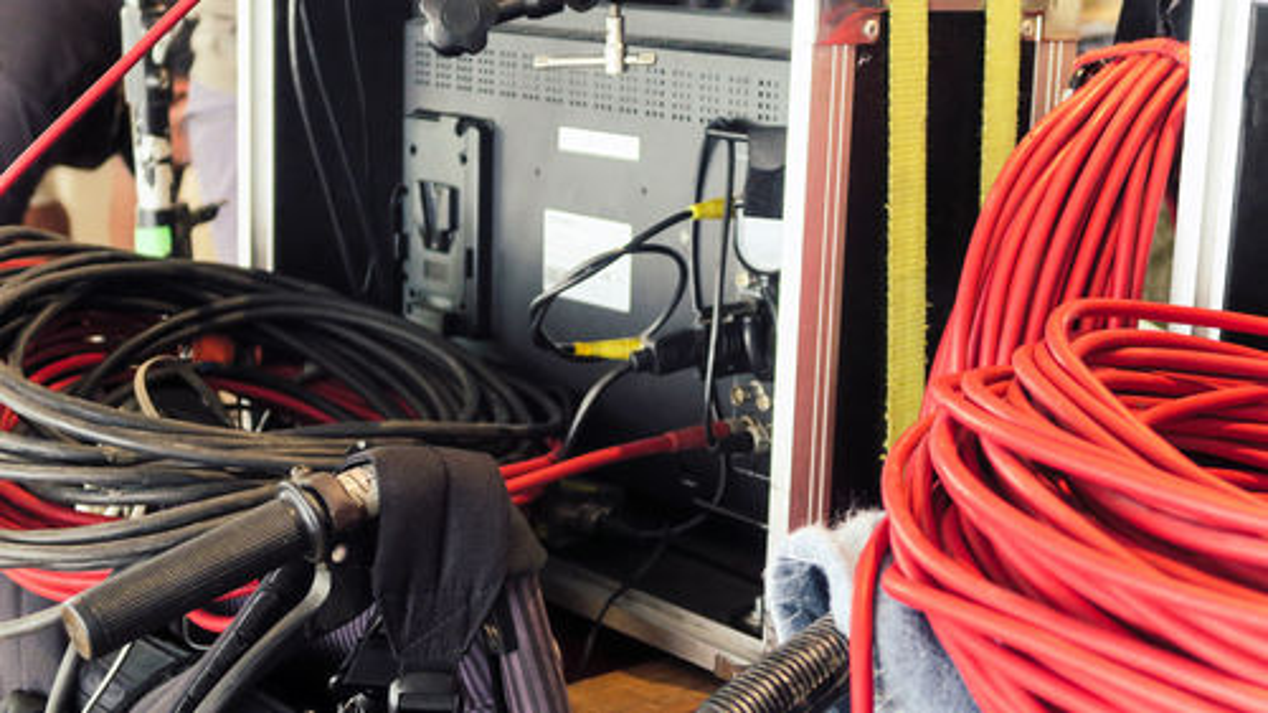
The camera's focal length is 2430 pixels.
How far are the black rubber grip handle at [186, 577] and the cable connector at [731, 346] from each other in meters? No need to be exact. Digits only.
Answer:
0.5
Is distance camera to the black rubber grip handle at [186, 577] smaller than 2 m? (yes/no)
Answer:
Yes
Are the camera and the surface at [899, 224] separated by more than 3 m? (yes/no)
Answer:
No
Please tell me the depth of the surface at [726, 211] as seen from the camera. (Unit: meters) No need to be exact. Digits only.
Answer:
1.6
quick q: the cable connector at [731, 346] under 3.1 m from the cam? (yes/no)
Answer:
Yes
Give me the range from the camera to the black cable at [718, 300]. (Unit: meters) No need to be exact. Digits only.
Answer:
1.6
